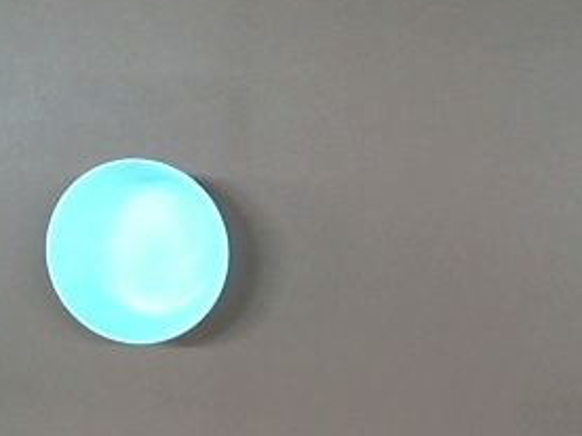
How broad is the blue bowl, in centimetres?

That'd be about 11.9 centimetres.

